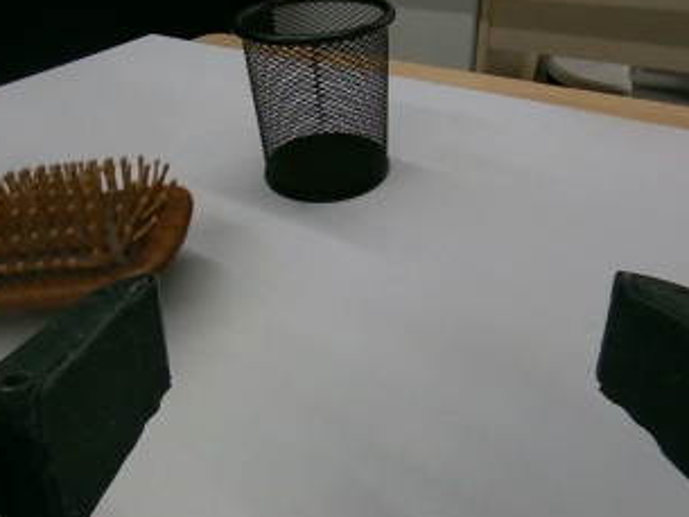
From where this photo was taken, how far away is the surface at (344, 344)? 21.2 cm
From where this photo was taken, how far away is the surface at (89, 260)? 20.9 cm
From where this photo was taken, how far away is the hairbrush located at (32, 240)? 21.7 cm
From where this photo was taken, how far away is the surface at (35, 217)? 22.3 cm
